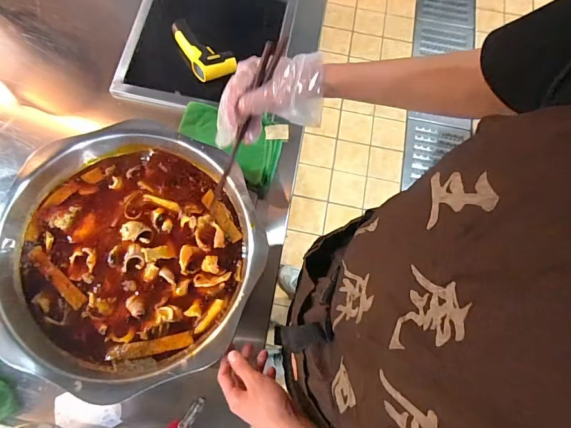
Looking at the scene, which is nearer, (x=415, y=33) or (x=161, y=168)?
(x=161, y=168)

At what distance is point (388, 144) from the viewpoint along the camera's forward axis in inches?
67.14

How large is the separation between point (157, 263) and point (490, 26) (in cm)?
229.5

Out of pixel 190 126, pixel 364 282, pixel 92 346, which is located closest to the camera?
pixel 364 282

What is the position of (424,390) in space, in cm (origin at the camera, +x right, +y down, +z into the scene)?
(8.1, 10.4, 22.1)

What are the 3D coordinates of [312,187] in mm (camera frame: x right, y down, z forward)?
(112, -115, 1585)

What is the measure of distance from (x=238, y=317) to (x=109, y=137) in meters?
0.34

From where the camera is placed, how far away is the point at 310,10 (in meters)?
0.87

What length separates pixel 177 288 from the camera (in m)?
0.55

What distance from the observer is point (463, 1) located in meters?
2.06

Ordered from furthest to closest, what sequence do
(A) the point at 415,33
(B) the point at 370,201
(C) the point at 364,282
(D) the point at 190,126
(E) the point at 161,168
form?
(A) the point at 415,33, (B) the point at 370,201, (D) the point at 190,126, (E) the point at 161,168, (C) the point at 364,282

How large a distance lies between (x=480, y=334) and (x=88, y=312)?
51.5 centimetres

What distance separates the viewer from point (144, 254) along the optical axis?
54.8cm

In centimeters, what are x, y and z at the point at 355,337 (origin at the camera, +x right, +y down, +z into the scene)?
(5.4, 9.8, 29.2)

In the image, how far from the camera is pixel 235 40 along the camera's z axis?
31.44 inches

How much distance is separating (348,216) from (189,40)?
1.03 metres

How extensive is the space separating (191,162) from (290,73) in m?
0.24

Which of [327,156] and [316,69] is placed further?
[327,156]

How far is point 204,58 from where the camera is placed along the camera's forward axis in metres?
0.69

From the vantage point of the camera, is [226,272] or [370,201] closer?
[226,272]

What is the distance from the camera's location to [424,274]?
258 millimetres

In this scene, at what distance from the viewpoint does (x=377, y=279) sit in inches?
11.93

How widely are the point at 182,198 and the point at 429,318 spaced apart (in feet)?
1.46
